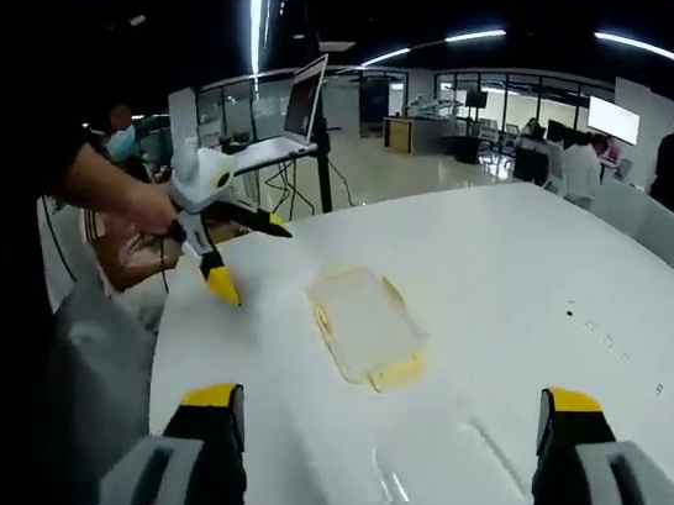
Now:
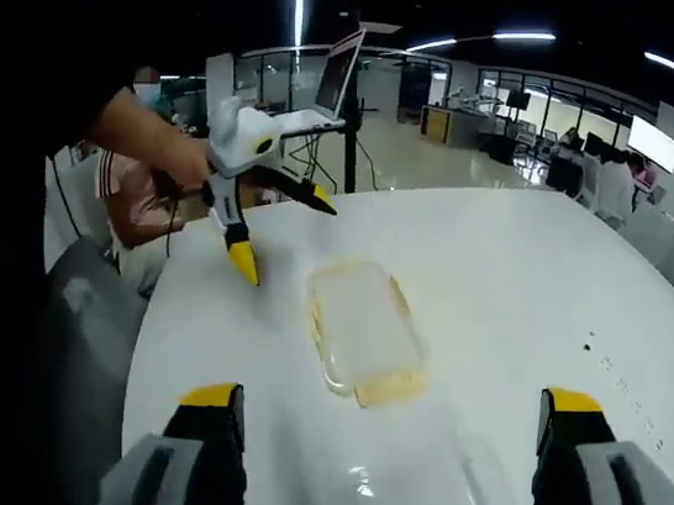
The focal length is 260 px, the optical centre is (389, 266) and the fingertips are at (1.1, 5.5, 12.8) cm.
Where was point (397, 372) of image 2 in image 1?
[403, 357]
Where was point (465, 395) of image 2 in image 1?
[467, 369]
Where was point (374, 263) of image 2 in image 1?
[366, 268]
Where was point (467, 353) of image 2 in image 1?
[461, 333]
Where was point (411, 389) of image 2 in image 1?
[418, 370]
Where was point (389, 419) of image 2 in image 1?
[402, 399]
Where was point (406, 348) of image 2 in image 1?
[406, 336]
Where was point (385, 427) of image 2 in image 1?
[400, 407]
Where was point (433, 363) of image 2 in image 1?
[433, 345]
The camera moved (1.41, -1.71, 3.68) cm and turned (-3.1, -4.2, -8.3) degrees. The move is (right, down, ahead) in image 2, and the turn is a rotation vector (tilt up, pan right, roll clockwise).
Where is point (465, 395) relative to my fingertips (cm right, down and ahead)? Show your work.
Same point in image 1: (467, 369)
Lens distortion: too large to triangulate
Estimated depth ≈ 22.5 cm
Right of the camera ≈ 7.5 cm
Down from the camera ≈ 12.7 cm
Offset = (right, down, depth) - fingertips = (7.5, 12.7, 22.5) - (1.1, 5.5, 12.8) = (6.4, 7.2, 9.7) cm
Between the fingers? no
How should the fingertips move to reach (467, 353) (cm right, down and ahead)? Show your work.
Same point in image 1: (461, 333)
Lens distortion: too large to triangulate
Estimated depth ≈ 26.5 cm
Right of the camera ≈ 8.5 cm
Down from the camera ≈ 9.6 cm
Offset = (right, down, depth) - fingertips = (8.5, 9.6, 26.5) - (1.1, 5.5, 12.8) = (7.4, 4.1, 13.7) cm
Between the fingers? no
